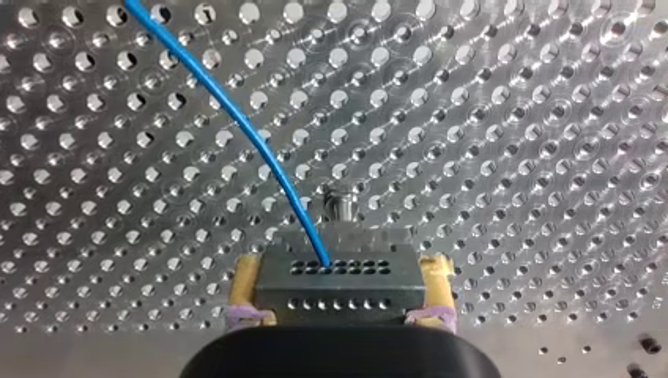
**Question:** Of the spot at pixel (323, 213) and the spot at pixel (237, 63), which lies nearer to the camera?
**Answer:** spot at pixel (237, 63)

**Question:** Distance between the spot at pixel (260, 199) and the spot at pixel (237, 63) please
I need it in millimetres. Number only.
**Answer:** 75

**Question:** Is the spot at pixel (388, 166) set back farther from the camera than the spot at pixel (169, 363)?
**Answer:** No.

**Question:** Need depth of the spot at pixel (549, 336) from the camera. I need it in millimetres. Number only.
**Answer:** 319

